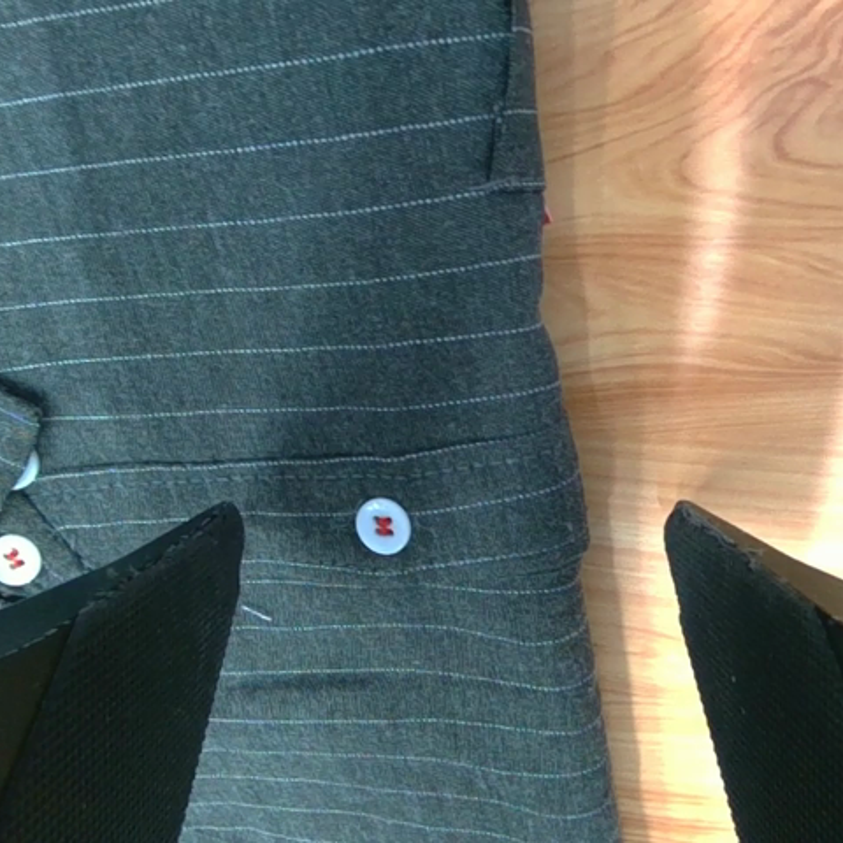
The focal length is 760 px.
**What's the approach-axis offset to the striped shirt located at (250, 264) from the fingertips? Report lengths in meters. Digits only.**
0.027

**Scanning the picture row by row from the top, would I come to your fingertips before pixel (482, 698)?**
yes

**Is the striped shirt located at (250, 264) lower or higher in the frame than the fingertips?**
higher

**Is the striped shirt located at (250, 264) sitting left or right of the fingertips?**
left

